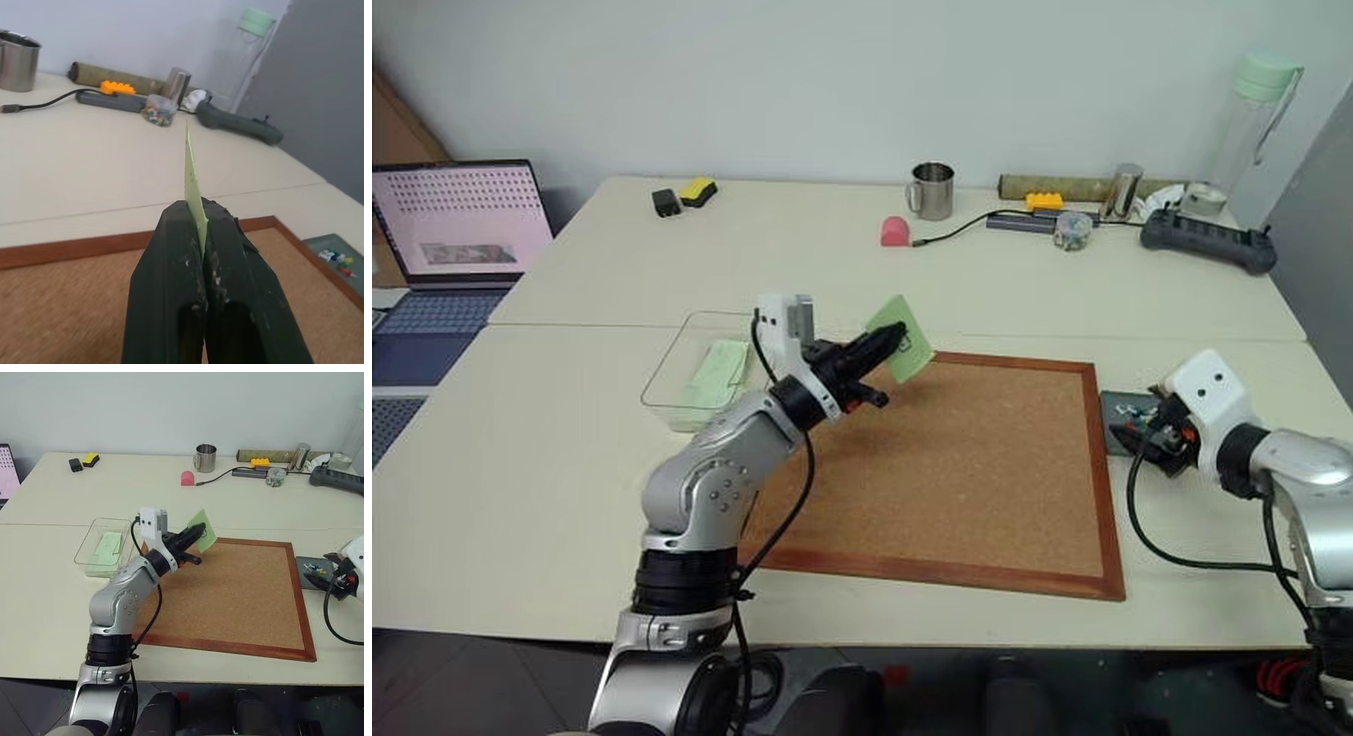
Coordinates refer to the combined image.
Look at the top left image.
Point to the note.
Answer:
(190, 178)

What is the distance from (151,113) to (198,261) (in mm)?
553

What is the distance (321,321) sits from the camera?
26.5cm

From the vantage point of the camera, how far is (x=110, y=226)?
0.28 m

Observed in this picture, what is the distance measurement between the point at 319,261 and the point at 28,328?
30.9 centimetres

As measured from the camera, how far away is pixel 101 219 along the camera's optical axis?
0.29m

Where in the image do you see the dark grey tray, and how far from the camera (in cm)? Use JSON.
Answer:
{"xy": [352, 266], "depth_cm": 39.1}

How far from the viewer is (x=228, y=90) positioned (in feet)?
2.72

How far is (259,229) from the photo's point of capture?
36.4cm

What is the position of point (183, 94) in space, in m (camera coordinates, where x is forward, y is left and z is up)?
(0.747, -0.005, 0.215)

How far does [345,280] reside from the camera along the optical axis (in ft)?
1.17

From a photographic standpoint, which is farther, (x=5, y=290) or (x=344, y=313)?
(x=344, y=313)

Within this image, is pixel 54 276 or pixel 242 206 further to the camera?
pixel 242 206

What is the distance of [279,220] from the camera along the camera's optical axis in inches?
15.83

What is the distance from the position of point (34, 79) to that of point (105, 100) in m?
0.13

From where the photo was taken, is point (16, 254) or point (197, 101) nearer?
point (16, 254)

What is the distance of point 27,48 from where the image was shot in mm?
454

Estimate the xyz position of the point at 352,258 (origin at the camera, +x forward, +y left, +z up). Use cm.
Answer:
(40.8, -22.6, -10.2)

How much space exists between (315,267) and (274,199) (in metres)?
0.17
